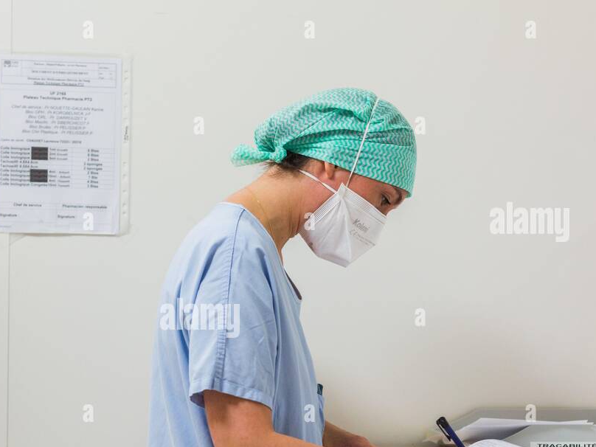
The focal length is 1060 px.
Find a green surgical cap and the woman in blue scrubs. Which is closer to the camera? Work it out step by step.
Green surgical cap: pixel (339, 136), depth ≈ 164.1 cm
Woman in blue scrubs: pixel (267, 388), depth ≈ 146.6 cm
Depths: 146.6 < 164.1
Closer: woman in blue scrubs
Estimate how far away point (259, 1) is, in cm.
202.9
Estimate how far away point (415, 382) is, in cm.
210.2
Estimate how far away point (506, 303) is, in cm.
210.1
